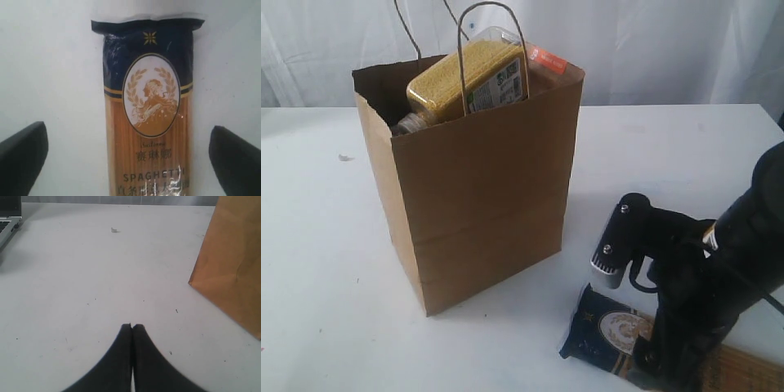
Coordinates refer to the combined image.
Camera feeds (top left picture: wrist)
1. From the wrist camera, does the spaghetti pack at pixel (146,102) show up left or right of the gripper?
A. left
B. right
B. right
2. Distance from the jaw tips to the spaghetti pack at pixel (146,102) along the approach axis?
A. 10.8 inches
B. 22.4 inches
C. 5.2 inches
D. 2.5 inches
D. 2.5 inches
